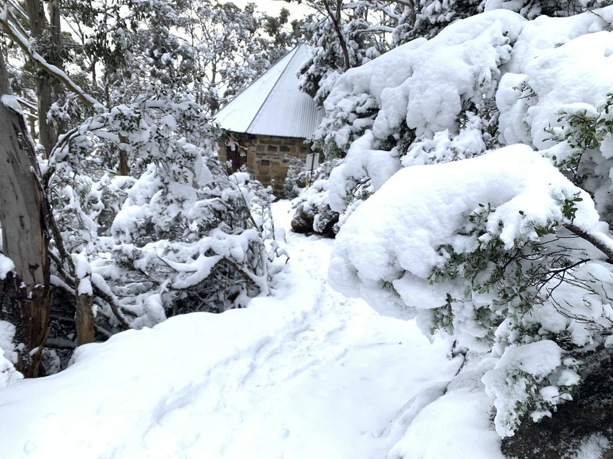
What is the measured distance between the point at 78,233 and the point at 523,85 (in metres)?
4.79

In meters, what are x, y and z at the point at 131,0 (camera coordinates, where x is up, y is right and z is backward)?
(3.96, -3.02, -6.27)

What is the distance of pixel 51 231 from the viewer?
3172 millimetres

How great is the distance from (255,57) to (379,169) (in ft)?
72.2

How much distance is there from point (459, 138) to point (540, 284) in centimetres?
142

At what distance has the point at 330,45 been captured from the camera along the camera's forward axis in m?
11.0

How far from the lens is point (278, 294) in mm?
5438

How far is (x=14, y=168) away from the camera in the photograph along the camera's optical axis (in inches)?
110

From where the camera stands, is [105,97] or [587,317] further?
[105,97]

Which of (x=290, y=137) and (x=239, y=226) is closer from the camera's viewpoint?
(x=239, y=226)

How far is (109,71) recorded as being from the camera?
5.90 metres

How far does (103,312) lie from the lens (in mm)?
3871

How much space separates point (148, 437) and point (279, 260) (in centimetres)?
427

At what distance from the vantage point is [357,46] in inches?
418

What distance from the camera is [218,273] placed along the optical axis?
16.5ft

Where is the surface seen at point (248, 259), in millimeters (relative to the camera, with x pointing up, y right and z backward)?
(-450, -886, -5496)

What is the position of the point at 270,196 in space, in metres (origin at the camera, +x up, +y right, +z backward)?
(0.62, -0.68, -6.89)

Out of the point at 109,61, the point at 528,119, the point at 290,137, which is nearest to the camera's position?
the point at 528,119

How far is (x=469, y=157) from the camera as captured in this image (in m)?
2.90

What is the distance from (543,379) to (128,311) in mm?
3950

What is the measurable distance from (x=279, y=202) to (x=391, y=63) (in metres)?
10.1

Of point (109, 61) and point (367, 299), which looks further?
point (109, 61)

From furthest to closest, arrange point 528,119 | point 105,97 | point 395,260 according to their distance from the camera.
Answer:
point 105,97 → point 528,119 → point 395,260
